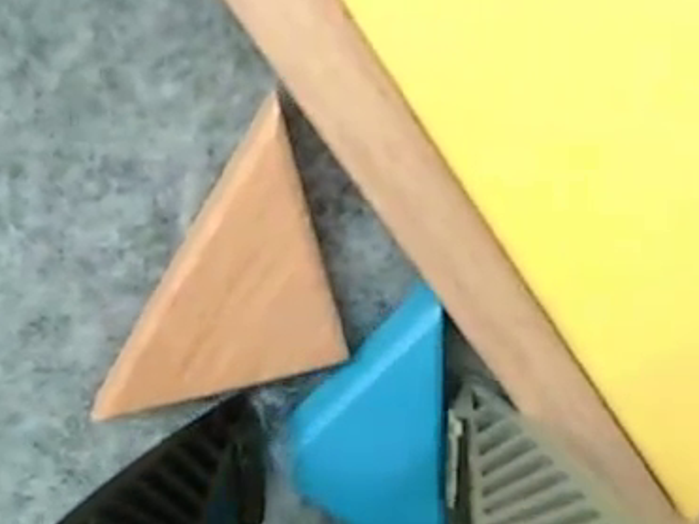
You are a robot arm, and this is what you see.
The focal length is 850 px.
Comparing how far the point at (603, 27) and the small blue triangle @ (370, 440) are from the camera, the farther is the small blue triangle @ (370, 440).
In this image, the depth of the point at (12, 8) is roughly 0.09 meters.
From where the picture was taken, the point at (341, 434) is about 0.11 meters away.
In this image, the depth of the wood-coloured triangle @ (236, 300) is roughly 0.10 meters.
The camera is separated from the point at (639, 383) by 0.11 meters.
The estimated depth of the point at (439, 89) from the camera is 0.09 meters.
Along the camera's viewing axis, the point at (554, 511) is 0.10 meters out.
